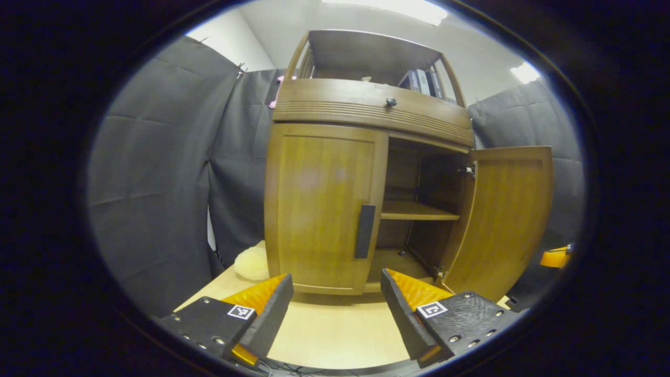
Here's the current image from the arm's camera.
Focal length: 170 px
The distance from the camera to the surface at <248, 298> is 69mm.
